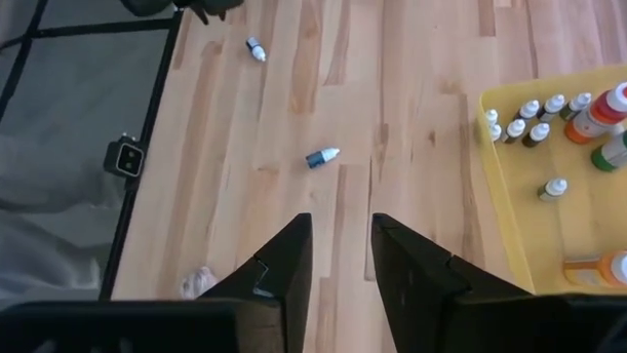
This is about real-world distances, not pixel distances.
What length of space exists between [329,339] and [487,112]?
344 millimetres

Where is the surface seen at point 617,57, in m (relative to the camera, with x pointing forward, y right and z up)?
(0.445, 0.412, 0.160)

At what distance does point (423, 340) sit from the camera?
0.240ft

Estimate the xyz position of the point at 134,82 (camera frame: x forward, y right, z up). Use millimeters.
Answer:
(1732, -928, 489)

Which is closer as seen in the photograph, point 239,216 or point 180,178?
point 239,216

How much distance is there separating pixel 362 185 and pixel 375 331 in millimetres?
186

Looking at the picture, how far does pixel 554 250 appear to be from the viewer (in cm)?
39.2

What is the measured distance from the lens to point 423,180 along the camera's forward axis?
448mm

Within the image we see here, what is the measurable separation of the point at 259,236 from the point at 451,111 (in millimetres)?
322

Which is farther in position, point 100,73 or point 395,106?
point 100,73

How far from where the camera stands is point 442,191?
439 millimetres

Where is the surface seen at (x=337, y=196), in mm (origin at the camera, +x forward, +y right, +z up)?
(466, 33, -28)

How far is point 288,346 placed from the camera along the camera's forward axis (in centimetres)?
6.1

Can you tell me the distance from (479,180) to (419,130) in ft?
0.34

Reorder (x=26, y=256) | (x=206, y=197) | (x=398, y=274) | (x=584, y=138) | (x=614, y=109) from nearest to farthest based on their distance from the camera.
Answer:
(x=398, y=274), (x=614, y=109), (x=584, y=138), (x=206, y=197), (x=26, y=256)

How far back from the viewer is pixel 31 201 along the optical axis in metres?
0.77

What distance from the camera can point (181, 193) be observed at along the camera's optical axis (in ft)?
1.69

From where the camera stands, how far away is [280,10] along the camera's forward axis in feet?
1.92

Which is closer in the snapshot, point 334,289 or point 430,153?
point 334,289

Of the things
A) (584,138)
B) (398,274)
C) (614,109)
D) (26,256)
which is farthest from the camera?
(26,256)

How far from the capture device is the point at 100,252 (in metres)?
0.99

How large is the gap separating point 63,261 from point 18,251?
0.418 feet
